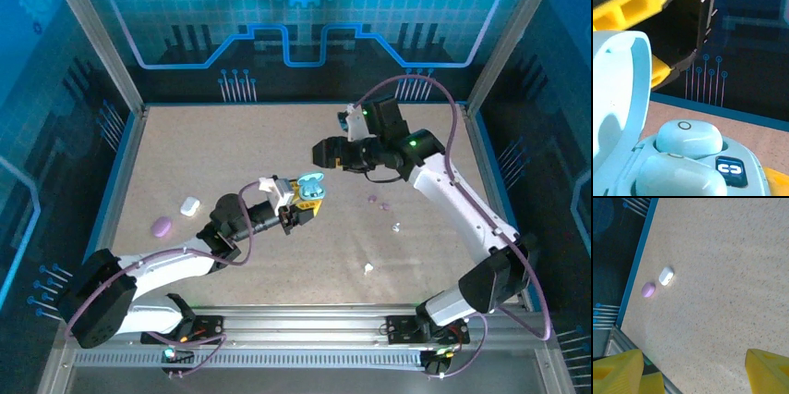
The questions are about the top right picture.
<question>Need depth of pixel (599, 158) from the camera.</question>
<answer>~7.9 cm.</answer>
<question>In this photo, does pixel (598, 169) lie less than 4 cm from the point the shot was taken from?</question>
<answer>No.</answer>
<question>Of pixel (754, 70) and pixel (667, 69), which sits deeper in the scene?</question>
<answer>Pixel (754, 70).</answer>
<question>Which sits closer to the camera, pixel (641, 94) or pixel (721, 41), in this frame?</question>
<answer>Pixel (641, 94).</answer>
